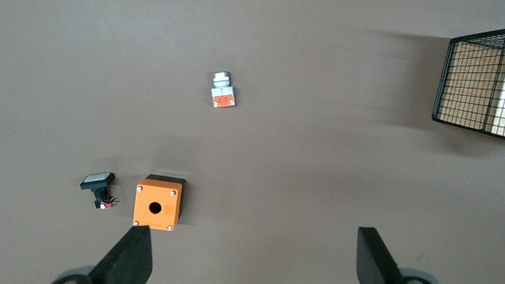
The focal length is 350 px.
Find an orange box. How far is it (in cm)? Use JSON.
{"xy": [159, 194], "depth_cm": 60.7}
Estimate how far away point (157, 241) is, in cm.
68.2
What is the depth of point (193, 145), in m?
0.66
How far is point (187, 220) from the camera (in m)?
0.68
